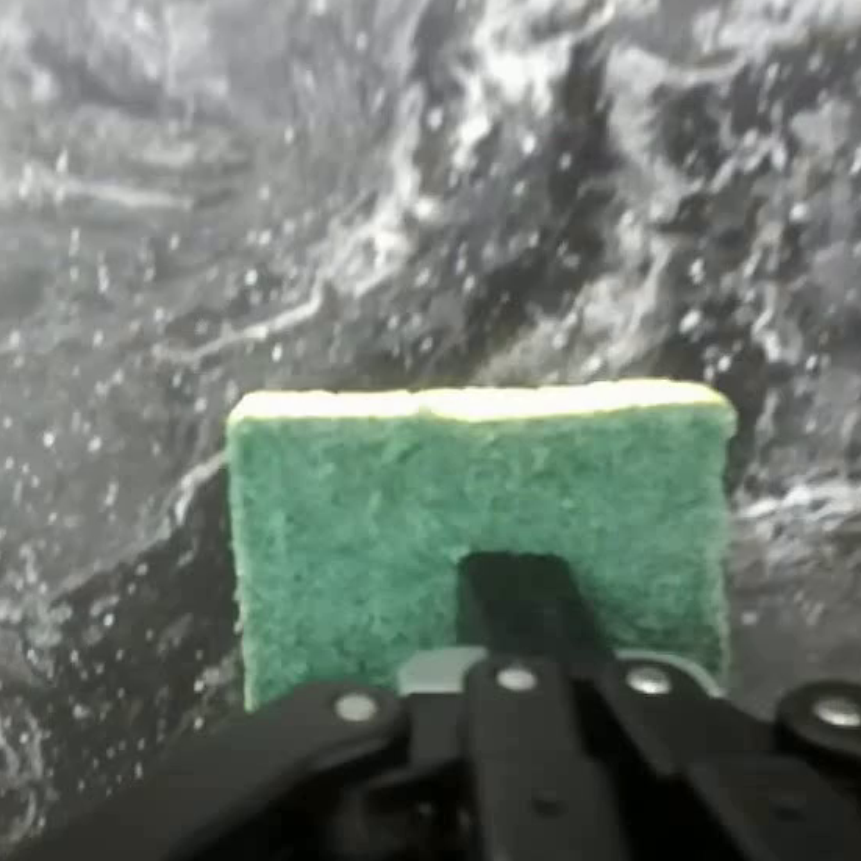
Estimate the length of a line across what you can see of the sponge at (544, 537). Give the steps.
Real size ≈ 7.0 cm
Opposite edges: (231, 551), (728, 529)
Apparent size = √((728 - 231)² + (551 - 529)²) = 497 px
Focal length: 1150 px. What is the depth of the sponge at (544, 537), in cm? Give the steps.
Depth = focal length × real size / apparent size = 1150 × 7.0 / 497 = 16.2 cm
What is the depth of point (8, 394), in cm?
17.8
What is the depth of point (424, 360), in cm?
17.1
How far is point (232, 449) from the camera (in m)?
0.164
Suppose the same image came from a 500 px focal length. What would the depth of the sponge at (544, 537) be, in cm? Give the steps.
Depth = focal length × real size / apparent size = 500 × 7.0 / 497 = 7.0 cm
